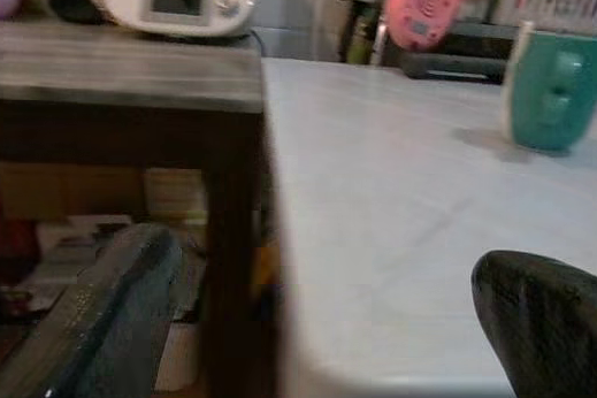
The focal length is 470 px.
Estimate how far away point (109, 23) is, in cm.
100.2
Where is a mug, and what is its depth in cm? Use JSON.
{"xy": [550, 89], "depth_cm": 36.6}
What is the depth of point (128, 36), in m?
0.867
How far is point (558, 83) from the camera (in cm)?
36.0
